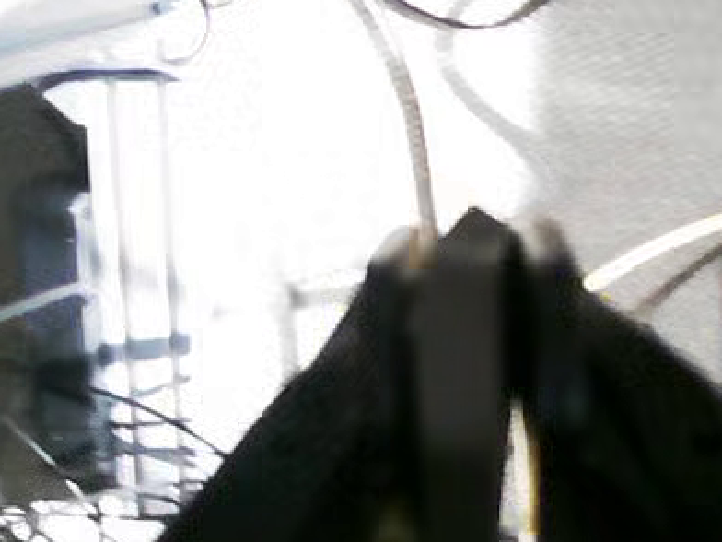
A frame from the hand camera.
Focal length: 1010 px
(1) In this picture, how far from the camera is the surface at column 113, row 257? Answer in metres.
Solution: The depth is 0.700 metres.
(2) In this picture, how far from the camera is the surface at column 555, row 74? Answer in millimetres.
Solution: 696 millimetres, roughly.
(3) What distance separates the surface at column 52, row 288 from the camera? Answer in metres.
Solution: I'd estimate 0.713 metres.
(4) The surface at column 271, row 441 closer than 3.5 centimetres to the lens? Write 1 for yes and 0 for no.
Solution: 0
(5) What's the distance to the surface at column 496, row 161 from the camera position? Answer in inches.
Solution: Estimated at 28.2 inches.
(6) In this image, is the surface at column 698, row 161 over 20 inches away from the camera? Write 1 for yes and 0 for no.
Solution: 1
